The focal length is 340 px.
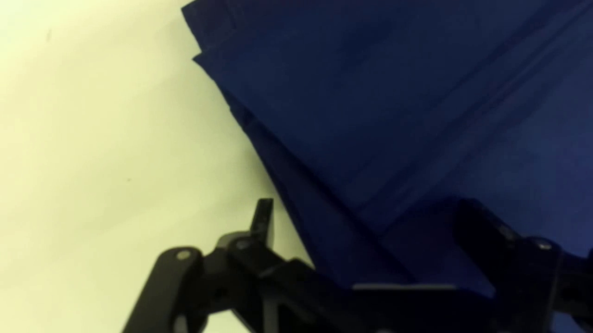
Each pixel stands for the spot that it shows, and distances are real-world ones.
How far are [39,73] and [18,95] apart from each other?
0.69 inches

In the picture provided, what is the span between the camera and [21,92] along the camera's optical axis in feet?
0.621

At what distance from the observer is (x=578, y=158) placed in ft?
0.503

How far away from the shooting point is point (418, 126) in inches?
6.11

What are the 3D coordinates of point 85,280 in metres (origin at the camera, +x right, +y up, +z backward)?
(-0.123, -0.065, -0.196)

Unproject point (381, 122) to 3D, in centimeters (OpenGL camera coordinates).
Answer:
(3.8, 2.1, -15.6)

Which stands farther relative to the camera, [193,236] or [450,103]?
[193,236]

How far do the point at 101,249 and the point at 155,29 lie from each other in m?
0.127

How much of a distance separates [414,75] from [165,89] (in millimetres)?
128

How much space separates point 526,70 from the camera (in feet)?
0.495

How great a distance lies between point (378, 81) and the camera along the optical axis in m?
0.154

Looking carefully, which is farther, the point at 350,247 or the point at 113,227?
the point at 113,227

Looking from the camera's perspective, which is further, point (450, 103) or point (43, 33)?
point (43, 33)

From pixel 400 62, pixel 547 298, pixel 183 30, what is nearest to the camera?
pixel 547 298

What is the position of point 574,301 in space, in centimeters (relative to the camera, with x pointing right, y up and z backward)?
(9.2, -4.5, -11.4)

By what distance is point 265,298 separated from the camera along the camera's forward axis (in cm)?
9.6

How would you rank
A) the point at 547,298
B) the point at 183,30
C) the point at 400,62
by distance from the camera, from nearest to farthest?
the point at 547,298, the point at 400,62, the point at 183,30

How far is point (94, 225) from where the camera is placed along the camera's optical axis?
7.59 inches

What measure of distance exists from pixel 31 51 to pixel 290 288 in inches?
7.87

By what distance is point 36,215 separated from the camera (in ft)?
0.639

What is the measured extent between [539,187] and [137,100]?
0.673 ft

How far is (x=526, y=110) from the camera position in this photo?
153 millimetres

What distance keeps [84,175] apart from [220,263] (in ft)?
0.412
